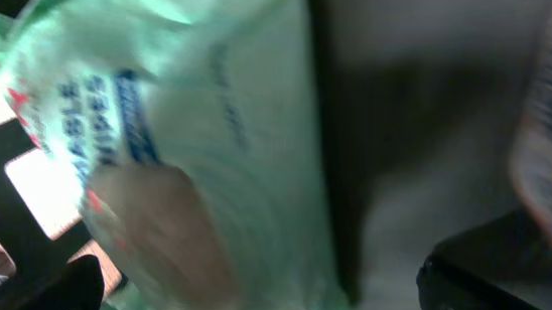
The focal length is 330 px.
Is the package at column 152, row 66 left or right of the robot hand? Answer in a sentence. For alignment with the package at column 152, row 66, the direction of travel is left.
